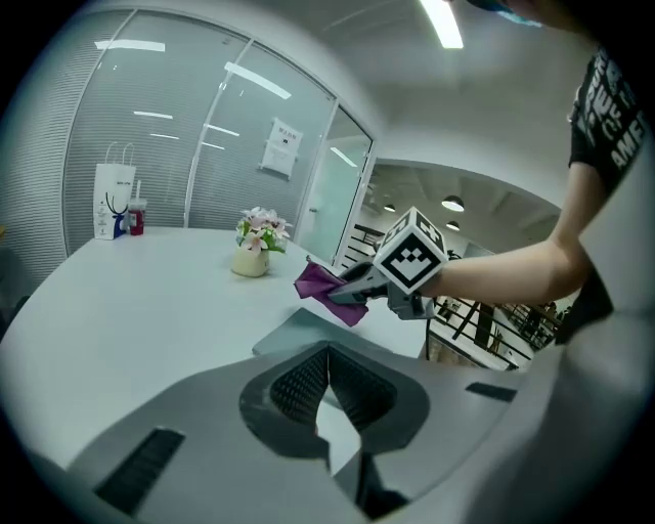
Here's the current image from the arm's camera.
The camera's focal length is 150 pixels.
> Measure the straight-line distance from pixel 330,167 to the cloth located at 324,285. Report lengths in centimeters.
252.8 cm
> Would the cloth located at 324,285 be more than 60 cm from the camera in this shot?
no
> How far from the camera would you say pixel 344,383 is in centimeters?
8.3 cm
> Please identify which of pixel 206,182 and pixel 330,167 is nearest the camera.
pixel 206,182
> dist pixel 265,227 to pixel 206,182 in centimeters?
107.6 cm
